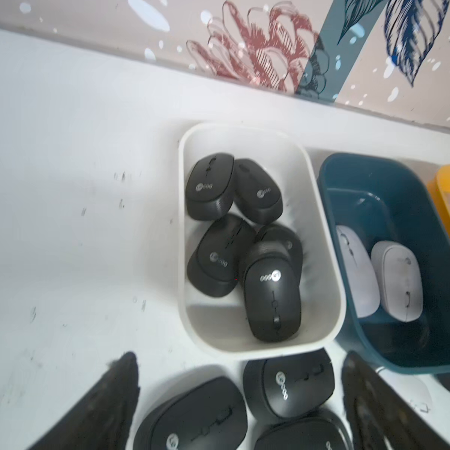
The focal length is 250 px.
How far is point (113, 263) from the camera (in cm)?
27.8
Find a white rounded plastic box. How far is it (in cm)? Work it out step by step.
Pixel: (213, 317)
Opposite edges: (258, 128), (263, 358)
Size in pixels = √((263 - 258)² + (358 - 128)²) = 230 px
Real size ≈ 25.1 cm
Depth = focal length · real size / size in pixels = 250 · 25.1 / 230 = 27.3 cm
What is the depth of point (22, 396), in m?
0.215
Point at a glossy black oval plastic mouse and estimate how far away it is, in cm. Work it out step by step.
Pixel: (228, 238)
Opposite edges: (200, 291), (244, 221)
Size in pixels = √((244 - 200)² + (291 - 221)²) = 83 px
Real size ≈ 9.3 cm
Depth = focal length · real size / size in pixels = 250 · 9.3 / 83 = 28.0 cm
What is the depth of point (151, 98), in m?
0.395
